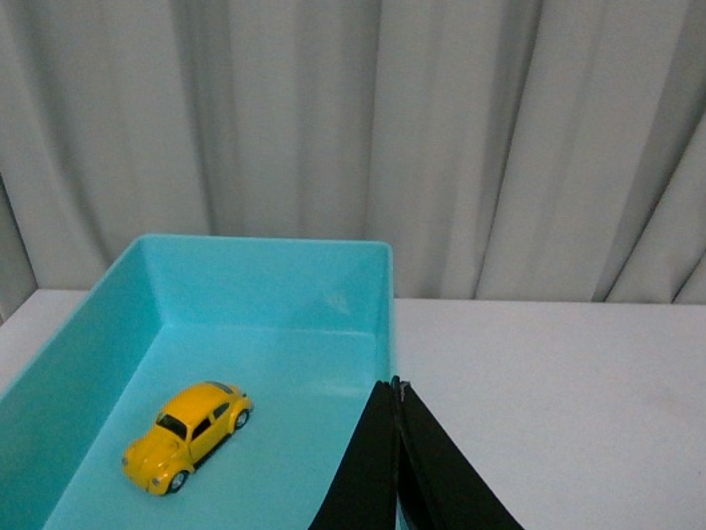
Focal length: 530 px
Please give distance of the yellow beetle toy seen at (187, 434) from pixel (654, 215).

around 47.7 cm

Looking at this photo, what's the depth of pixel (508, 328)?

around 55.9 cm

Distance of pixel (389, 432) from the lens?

around 8.2 cm

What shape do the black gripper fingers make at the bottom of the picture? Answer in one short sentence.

They taper upward to a point, like a narrow triangle.

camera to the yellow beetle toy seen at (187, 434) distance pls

around 36.5 cm

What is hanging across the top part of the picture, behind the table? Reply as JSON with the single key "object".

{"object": "curtain"}

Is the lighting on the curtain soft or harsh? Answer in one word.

Soft

